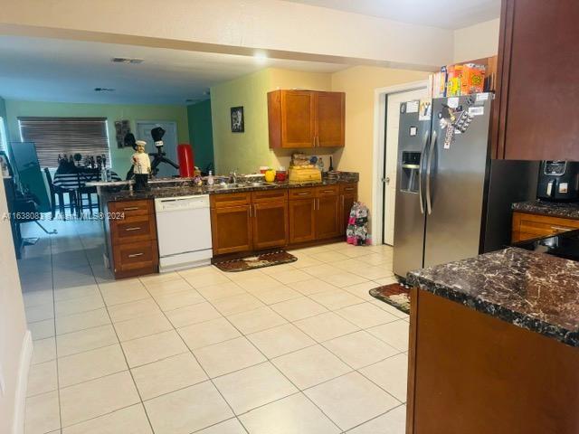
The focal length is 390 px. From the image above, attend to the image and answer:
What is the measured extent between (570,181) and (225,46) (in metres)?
2.72

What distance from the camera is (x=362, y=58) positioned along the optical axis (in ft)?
10.8

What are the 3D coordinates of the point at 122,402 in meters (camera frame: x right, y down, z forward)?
(-0.90, 1.00, 2.07)

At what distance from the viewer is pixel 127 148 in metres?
9.30

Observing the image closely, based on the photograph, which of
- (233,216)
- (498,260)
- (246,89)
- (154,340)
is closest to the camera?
(498,260)

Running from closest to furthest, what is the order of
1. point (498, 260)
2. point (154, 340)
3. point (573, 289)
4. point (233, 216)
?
1. point (573, 289)
2. point (498, 260)
3. point (154, 340)
4. point (233, 216)

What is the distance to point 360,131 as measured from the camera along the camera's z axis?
16.7 feet

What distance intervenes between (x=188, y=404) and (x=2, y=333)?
0.98m

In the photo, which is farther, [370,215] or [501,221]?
[370,215]

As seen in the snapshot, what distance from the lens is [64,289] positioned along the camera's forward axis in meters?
3.76

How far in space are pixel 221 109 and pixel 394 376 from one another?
5437 millimetres

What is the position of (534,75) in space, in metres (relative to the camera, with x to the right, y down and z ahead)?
(0.60, -0.35, 0.95)

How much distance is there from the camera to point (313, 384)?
2.19 meters

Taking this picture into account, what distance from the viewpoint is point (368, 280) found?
150 inches

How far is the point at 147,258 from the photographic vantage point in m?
4.04

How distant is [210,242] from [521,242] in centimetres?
320

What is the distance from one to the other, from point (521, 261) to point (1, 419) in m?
2.16

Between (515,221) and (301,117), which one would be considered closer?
(515,221)

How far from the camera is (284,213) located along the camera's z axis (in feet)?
15.7

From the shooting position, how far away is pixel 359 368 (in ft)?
7.68

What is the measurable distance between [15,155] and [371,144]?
664 centimetres

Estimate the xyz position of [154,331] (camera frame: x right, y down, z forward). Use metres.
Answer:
(-1.01, 0.85, 2.87)

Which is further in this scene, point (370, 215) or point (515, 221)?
point (370, 215)
